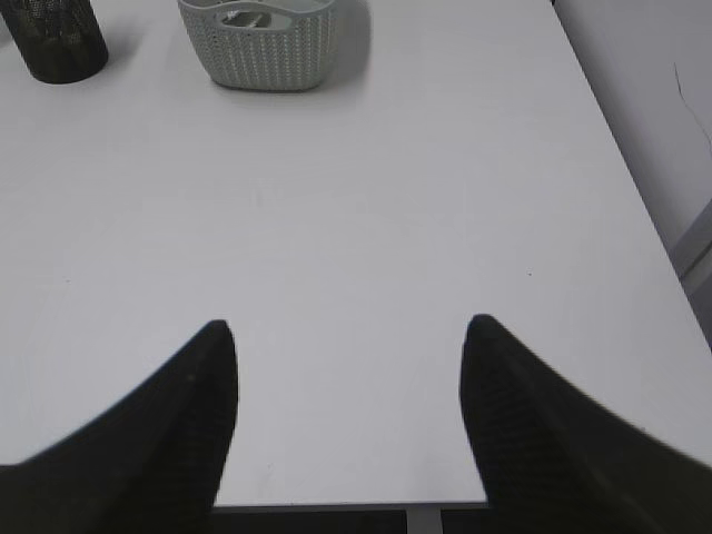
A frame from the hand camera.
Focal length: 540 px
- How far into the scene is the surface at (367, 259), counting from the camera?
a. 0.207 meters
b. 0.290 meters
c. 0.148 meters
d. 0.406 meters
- d
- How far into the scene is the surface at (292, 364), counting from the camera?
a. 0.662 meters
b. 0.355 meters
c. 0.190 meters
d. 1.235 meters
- b
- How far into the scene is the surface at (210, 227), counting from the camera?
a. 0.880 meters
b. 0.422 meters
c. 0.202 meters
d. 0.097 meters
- b
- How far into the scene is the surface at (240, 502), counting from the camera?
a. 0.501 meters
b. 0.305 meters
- b
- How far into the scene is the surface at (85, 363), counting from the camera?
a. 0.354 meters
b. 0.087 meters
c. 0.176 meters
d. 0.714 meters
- a
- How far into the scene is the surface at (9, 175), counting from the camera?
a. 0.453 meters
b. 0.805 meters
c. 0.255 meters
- a
